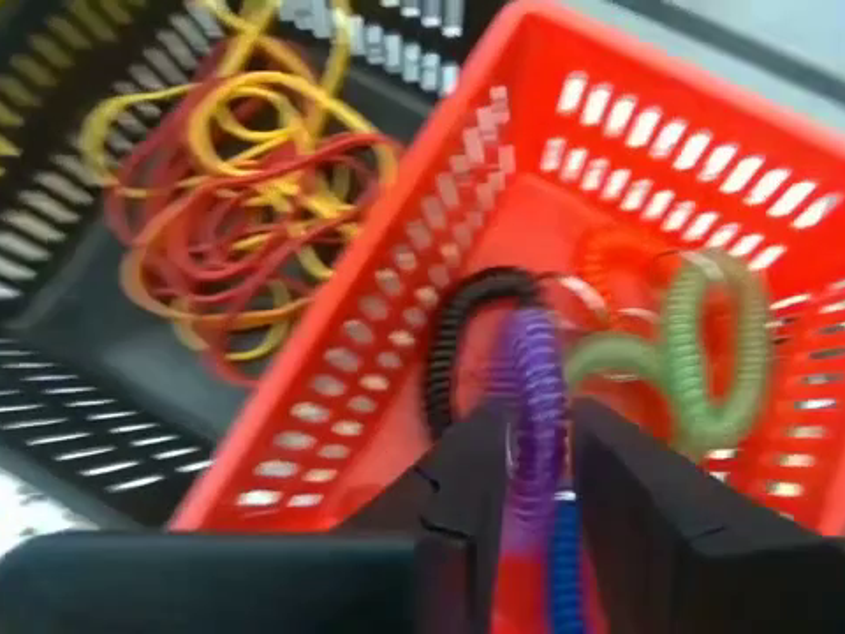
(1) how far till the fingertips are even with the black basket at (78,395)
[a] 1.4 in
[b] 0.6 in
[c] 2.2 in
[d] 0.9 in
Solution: [a] 1.4 in
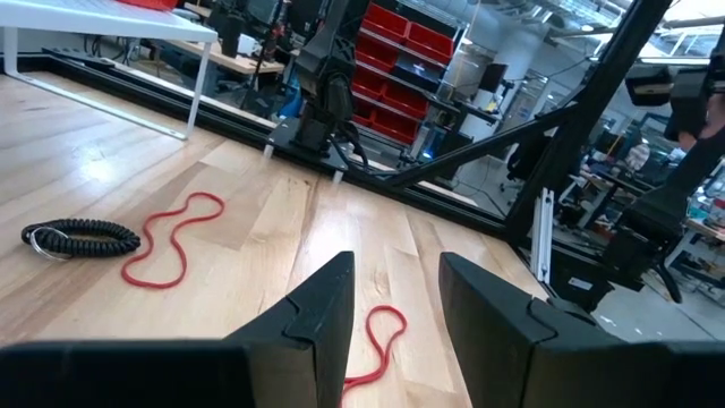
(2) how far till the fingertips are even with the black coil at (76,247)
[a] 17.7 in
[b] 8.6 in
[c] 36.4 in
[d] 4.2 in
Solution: [d] 4.2 in
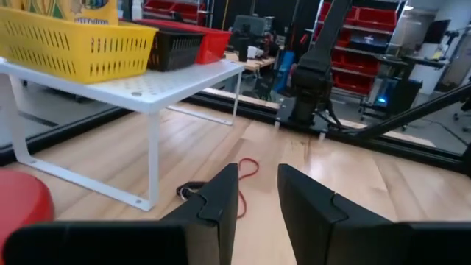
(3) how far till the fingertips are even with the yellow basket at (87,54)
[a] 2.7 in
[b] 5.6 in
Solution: [b] 5.6 in
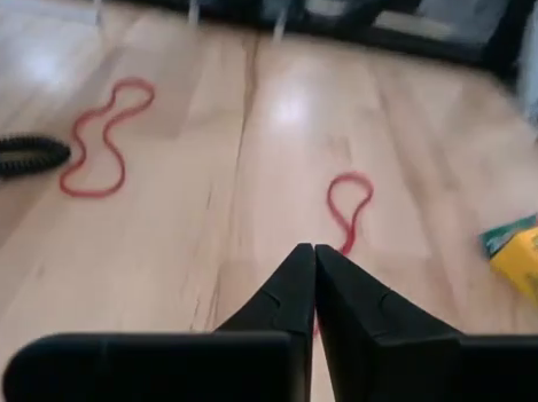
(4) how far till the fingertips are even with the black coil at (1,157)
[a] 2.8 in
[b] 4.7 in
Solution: [b] 4.7 in
